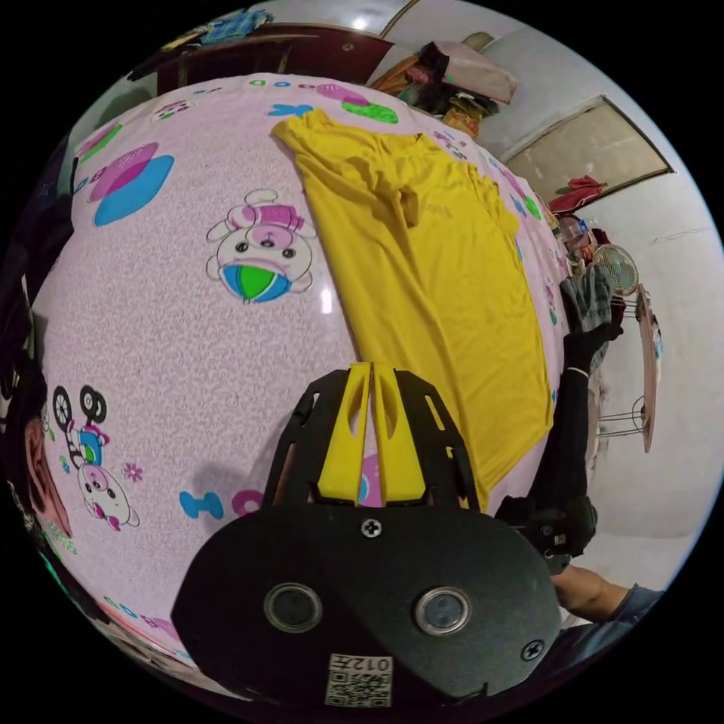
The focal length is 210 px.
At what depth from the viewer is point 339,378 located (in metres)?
0.11

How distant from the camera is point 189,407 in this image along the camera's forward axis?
5.46 inches

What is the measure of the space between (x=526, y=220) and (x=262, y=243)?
0.72 metres

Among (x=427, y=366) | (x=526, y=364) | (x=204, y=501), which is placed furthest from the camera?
(x=526, y=364)

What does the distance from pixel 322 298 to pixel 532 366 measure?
15.40 inches

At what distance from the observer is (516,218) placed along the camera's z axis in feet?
1.13

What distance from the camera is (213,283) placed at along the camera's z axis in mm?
151

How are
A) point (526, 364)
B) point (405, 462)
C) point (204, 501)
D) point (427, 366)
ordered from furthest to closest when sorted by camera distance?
1. point (526, 364)
2. point (427, 366)
3. point (204, 501)
4. point (405, 462)

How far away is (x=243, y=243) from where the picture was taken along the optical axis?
160 mm

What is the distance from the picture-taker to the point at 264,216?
0.549 feet

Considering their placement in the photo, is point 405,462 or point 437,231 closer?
point 405,462

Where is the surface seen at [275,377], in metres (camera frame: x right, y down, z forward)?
(-0.074, 0.008, 0.170)

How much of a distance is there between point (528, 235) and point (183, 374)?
75.5cm

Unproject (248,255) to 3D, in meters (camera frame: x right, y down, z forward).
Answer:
(-0.106, -0.103, 0.163)

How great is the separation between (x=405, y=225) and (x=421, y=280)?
69 mm

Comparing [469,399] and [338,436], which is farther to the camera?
[469,399]

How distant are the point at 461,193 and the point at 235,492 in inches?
21.21

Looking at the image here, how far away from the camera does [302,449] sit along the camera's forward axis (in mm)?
73

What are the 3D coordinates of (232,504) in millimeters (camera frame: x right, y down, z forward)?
(-118, 123, 145)

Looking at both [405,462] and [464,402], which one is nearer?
[405,462]

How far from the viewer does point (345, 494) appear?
6.1 cm

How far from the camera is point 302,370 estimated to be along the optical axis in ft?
0.58

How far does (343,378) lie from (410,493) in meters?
0.06
